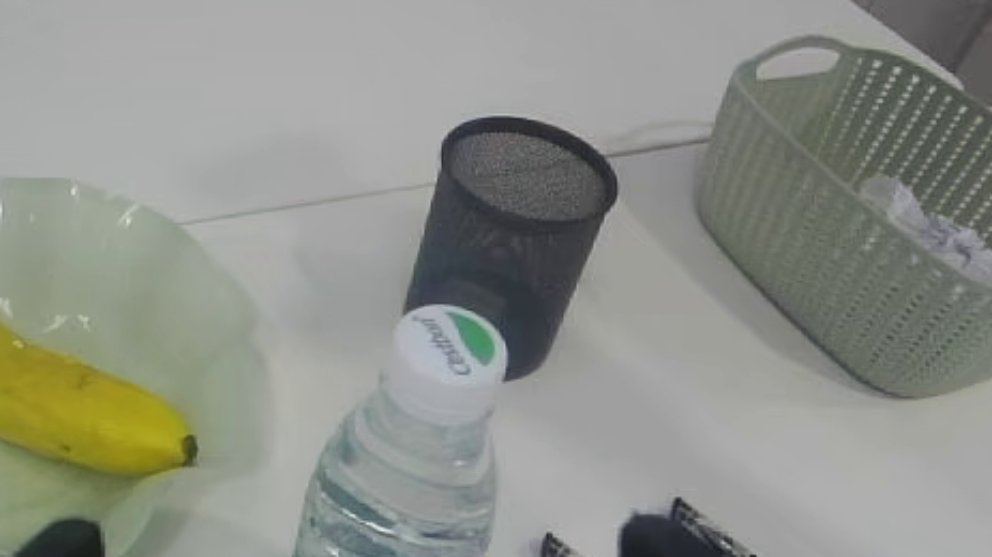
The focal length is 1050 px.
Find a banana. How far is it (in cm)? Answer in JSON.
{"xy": [35, 397], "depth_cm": 42.3}
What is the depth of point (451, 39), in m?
0.771
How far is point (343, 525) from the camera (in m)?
0.308
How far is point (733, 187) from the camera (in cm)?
60.7
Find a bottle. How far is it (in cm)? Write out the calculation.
Position in the image: (393, 540)
Edges: (307, 501), (486, 545)
Span in the image = √((486 - 307)² + (545 - 501)²) = 184 px
Real span ≈ 5.5 cm
Depth = focal length · real span / span in the image = 1050 · 5.5 / 184 = 31.4 cm
